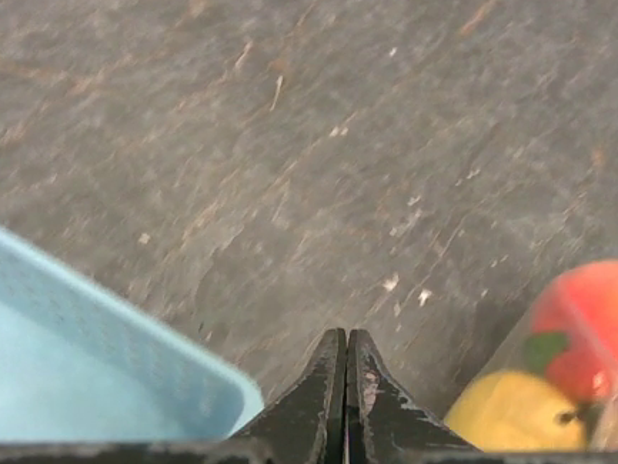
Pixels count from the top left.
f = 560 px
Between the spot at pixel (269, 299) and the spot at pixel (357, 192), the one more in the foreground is the spot at pixel (269, 299).
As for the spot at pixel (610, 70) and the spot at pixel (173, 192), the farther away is the spot at pixel (610, 70).
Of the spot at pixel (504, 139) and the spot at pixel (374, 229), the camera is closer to the spot at pixel (374, 229).
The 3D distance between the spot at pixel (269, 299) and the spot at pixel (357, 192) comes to 11 centimeters.
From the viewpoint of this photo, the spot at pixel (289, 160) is 40 centimeters away.
